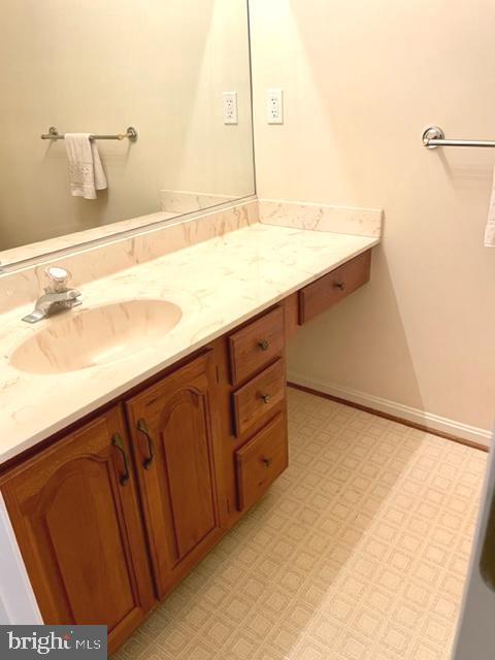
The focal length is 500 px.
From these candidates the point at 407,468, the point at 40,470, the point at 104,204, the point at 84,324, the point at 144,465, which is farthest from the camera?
the point at 407,468

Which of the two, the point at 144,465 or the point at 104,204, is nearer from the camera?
the point at 144,465

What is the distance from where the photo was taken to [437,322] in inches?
72.7

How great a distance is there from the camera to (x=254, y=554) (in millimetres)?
1537

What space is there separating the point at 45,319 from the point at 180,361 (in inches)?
15.7

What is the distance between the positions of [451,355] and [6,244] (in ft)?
5.08

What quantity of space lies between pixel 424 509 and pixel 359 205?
1095 mm

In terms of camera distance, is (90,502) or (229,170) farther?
(229,170)

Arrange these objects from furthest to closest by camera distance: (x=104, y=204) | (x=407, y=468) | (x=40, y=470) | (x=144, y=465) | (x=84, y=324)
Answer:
1. (x=407, y=468)
2. (x=104, y=204)
3. (x=84, y=324)
4. (x=144, y=465)
5. (x=40, y=470)

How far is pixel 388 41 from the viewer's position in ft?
5.24

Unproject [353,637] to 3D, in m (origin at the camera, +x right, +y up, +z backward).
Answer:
(0.27, -0.80, -1.28)

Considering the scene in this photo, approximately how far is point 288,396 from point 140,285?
3.51 feet

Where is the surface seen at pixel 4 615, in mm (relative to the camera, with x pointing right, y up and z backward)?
(-443, -520, -906)

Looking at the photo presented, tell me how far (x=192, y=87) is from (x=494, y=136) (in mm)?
1071

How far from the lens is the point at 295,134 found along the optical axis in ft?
6.21

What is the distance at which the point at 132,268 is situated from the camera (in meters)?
1.63

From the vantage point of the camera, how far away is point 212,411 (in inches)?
49.6

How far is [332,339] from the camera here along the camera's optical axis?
7.13ft

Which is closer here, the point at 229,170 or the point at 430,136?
the point at 430,136

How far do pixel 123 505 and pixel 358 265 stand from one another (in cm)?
119

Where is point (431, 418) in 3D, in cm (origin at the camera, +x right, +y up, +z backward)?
(75, -36, -201)

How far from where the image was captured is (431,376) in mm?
1949

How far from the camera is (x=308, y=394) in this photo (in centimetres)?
233
